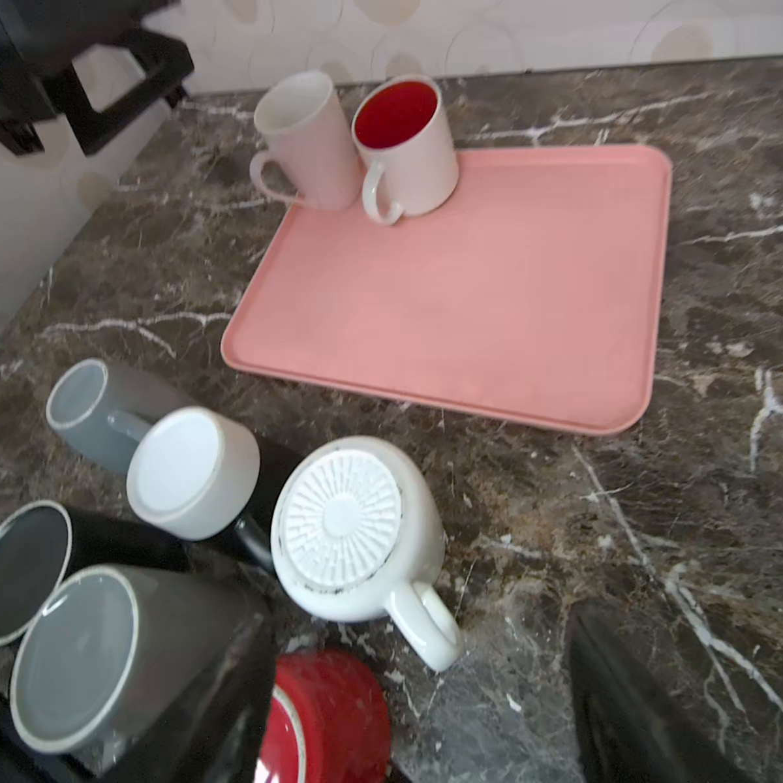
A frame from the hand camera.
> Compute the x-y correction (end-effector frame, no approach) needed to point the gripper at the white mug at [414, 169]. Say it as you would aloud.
left by zero centimetres; up by seven centimetres
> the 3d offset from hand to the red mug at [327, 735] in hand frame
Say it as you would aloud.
left by four centimetres; down by fourteen centimetres; forward by five centimetres
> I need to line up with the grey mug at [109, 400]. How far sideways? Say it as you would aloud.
left by twenty-two centimetres
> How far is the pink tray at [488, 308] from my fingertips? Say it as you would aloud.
thirty-one centimetres
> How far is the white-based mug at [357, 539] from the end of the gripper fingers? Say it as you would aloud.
fourteen centimetres
